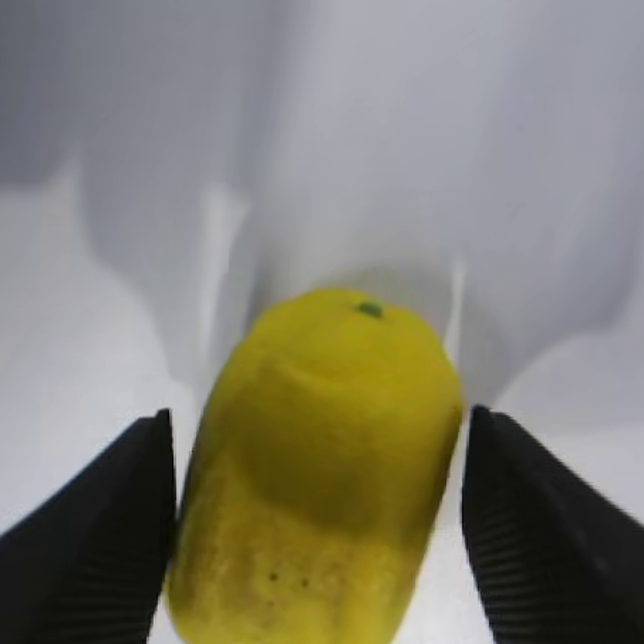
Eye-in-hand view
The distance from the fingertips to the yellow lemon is 1.5 cm.
